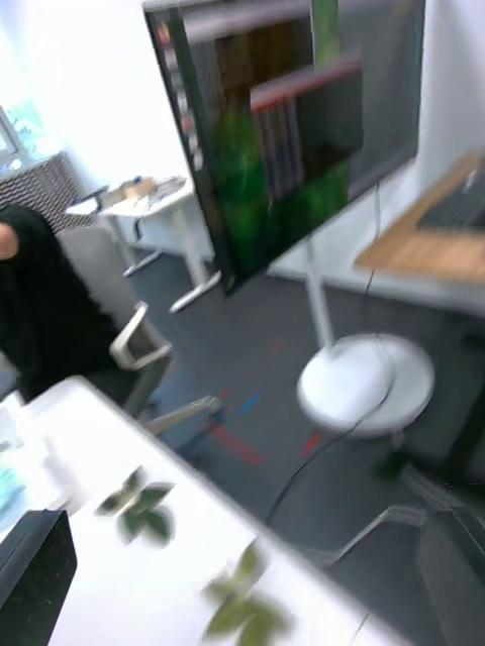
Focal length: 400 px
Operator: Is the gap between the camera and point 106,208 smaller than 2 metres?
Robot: no
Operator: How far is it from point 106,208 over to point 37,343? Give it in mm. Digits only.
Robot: 1904
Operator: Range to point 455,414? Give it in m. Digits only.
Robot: 1.472
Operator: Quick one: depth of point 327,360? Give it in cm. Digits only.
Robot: 184.0
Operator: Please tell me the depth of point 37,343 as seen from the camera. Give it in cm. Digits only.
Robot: 116.4
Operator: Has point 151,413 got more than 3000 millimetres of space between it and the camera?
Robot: no
